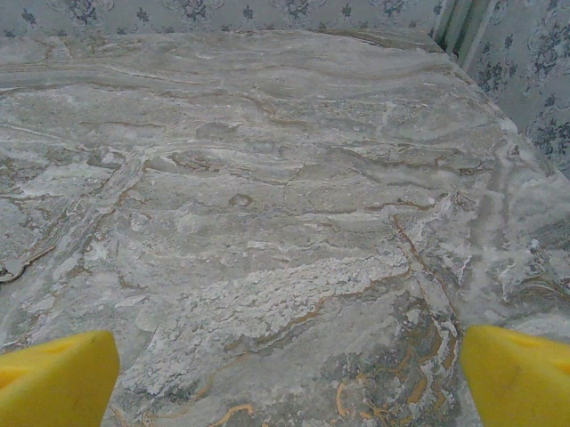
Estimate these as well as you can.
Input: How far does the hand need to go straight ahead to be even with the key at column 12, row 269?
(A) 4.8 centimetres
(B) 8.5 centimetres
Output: B
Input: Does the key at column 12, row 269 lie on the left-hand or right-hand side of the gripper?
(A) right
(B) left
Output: B
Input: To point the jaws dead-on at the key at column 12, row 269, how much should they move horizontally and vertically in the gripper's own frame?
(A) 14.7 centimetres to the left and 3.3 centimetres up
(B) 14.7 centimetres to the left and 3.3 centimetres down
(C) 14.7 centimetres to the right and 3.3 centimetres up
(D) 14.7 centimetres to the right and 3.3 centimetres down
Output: B
